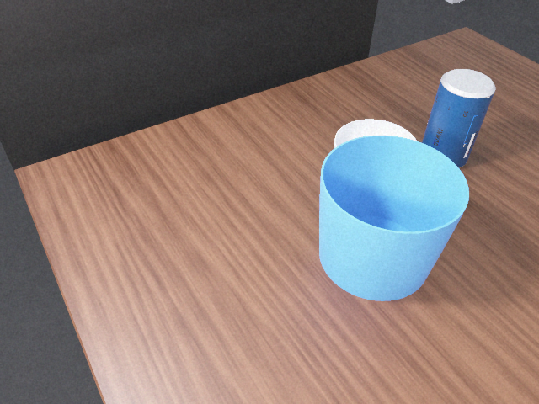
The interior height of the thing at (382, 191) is 116 millimetres.
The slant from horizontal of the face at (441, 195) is 86 degrees.
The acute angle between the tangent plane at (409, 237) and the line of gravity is 1 degree.
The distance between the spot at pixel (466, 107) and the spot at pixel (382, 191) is 150 millimetres.
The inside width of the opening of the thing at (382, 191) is 139 millimetres.
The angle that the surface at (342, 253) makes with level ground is 85 degrees.
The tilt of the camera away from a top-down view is 45 degrees.
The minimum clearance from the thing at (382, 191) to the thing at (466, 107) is 117 millimetres.
